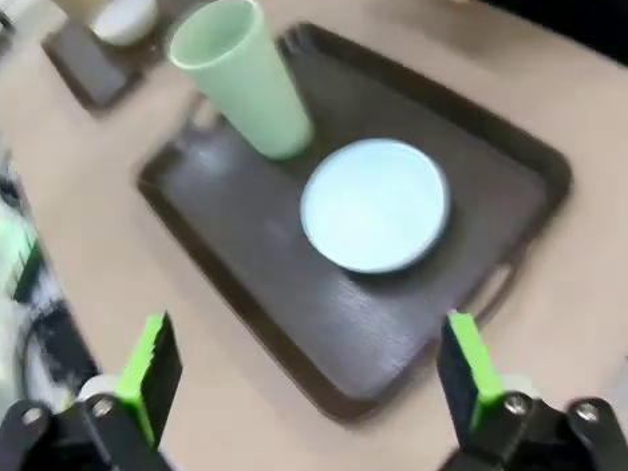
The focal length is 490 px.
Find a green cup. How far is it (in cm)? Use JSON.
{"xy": [222, 67], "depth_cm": 37.6}
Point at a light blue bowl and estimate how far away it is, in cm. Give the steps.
Position in the image: (378, 197)
Endpoints: (325, 256), (426, 155)
Apparent span = √((426 − 325)² + (256 − 155)²) = 143 px
Real span ≈ 11.5 cm
Distance from the camera = focal length × real span / apparent span = 490 × 11.5 / 143 = 39.4 cm
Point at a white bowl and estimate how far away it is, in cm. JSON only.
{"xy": [127, 19], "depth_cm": 70.1}
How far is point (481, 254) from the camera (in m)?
0.380
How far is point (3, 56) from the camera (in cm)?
322.8
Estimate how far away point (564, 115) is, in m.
0.409
